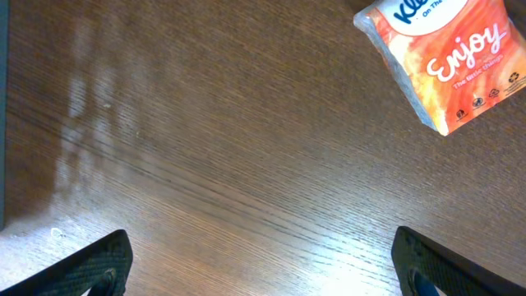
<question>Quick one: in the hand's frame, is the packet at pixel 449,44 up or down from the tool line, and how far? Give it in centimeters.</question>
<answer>6.2 centimeters up</answer>
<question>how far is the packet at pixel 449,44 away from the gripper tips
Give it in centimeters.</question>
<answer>11.6 centimeters</answer>
